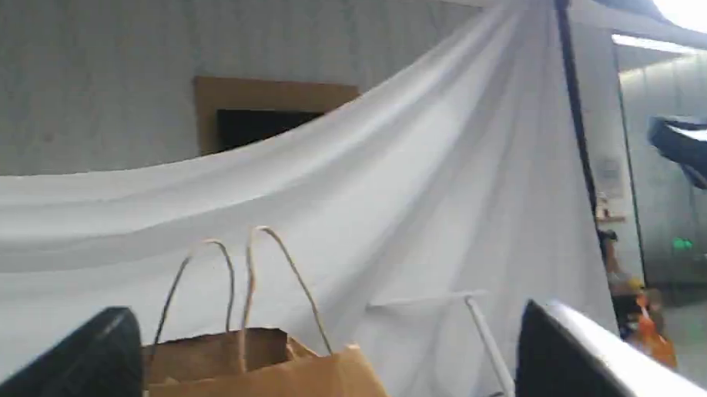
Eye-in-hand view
Q1. which is nearer, the spot at pixel 526,171 or the spot at pixel 312,282
Return JSON.
A1. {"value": "spot at pixel 312,282"}

Q2. Less than 3.9 m from the camera: is that where the spot at pixel 510,335 is? Return JSON.
A2. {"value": true}

Q3. 2.3 m — is the spot at pixel 373,231 closer than that to the camera? Return JSON.
A3. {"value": true}

Q4. Which lies at a shorter distance from the camera: the spot at pixel 354,217 or the spot at pixel 184,342? Return JSON.
A4. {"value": "spot at pixel 184,342"}

Q5. What depth does the camera see the spot at pixel 430,236 at in metres? Round it. Return JSON.
A5. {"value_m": 1.8}

Q6. How far is the spot at pixel 312,282 to the spot at pixel 510,335 in metres? Round it. Return JSON.
A6. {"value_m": 0.7}

Q7. Taking depth into account, what's the distance between the spot at pixel 526,171 and the spot at pixel 354,217 in metres? Round it. Return JSON.
A7. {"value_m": 0.7}

